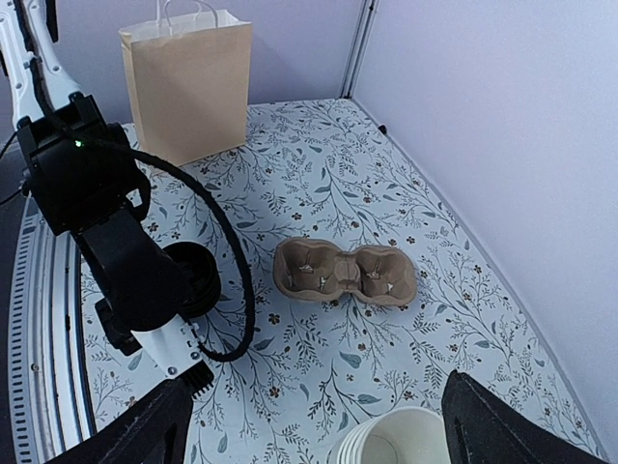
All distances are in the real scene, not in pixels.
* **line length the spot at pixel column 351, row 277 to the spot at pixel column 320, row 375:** 14.3 cm.
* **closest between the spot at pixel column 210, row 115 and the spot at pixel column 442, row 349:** The spot at pixel column 442, row 349.
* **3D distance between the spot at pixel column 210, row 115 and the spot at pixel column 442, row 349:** 56.9 cm.
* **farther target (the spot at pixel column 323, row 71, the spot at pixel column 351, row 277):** The spot at pixel column 323, row 71.
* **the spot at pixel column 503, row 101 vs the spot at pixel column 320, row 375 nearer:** The spot at pixel column 320, row 375.
